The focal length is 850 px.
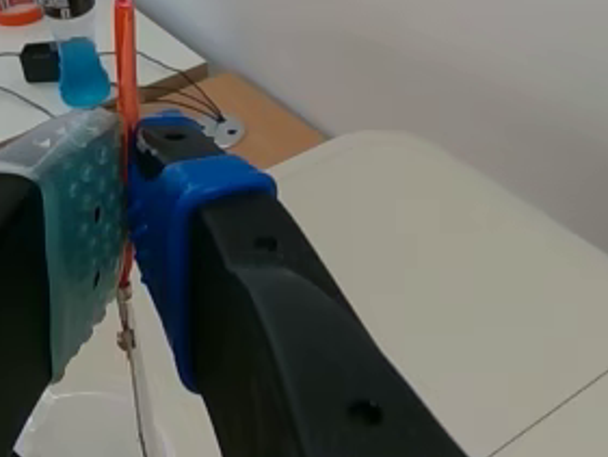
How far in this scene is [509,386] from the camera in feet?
1.701

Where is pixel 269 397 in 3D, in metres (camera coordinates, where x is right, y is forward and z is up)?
(-0.003, 0.076, -0.014)

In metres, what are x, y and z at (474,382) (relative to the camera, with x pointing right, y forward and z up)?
(0.098, 0.521, -0.088)

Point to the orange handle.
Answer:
(126,59)

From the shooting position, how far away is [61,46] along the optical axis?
3.610 ft

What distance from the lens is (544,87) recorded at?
2.514 ft

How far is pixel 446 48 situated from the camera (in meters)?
0.837

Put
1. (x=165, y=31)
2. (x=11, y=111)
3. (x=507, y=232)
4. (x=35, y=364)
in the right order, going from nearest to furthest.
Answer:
(x=35, y=364)
(x=507, y=232)
(x=11, y=111)
(x=165, y=31)

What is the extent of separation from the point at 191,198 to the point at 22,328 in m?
0.025

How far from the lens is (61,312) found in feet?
0.360

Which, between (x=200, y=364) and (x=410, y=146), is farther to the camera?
(x=410, y=146)

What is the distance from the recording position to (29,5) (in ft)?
4.360

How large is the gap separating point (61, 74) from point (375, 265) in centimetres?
69.1

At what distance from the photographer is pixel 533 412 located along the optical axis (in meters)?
0.504

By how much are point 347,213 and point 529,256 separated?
0.419 ft

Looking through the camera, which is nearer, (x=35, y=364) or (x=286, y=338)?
(x=286, y=338)

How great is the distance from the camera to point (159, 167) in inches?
4.37

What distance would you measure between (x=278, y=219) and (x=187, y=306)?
0.018 metres
